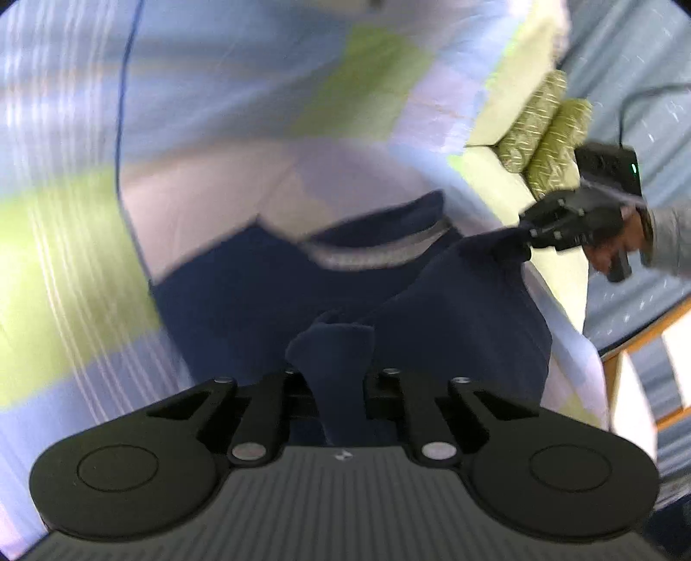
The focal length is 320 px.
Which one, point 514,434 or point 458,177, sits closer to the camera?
point 514,434

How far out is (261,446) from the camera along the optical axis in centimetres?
6.2

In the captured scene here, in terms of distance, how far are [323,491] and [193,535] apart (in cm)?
2.5

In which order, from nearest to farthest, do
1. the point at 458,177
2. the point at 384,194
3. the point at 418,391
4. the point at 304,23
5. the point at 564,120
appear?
the point at 418,391 → the point at 304,23 → the point at 384,194 → the point at 458,177 → the point at 564,120

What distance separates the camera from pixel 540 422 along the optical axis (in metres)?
0.065

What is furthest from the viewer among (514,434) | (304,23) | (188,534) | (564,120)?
(564,120)

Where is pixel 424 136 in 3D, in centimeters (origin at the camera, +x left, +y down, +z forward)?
(-11.4, -22.9, 43.6)

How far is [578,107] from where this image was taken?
65.1 centimetres

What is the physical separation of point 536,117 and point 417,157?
59.1 centimetres

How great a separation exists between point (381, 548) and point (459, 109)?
1.747 ft

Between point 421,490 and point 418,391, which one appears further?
point 418,391

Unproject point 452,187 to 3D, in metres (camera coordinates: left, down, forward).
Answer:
(-0.153, -0.149, 0.443)

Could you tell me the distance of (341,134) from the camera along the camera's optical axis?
35.2 cm

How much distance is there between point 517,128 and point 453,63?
1.787 feet

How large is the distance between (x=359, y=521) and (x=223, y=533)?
0.023 m

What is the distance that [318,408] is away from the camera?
0.096m

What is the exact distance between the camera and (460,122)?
45.6 cm

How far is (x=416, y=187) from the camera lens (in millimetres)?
380

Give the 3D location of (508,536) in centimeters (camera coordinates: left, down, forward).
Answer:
(-2.7, 4.1, 3.7)

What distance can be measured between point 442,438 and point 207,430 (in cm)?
5.6

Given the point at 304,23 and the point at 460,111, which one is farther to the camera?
the point at 460,111

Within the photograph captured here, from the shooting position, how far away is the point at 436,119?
42.0cm

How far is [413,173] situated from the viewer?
15.68 inches
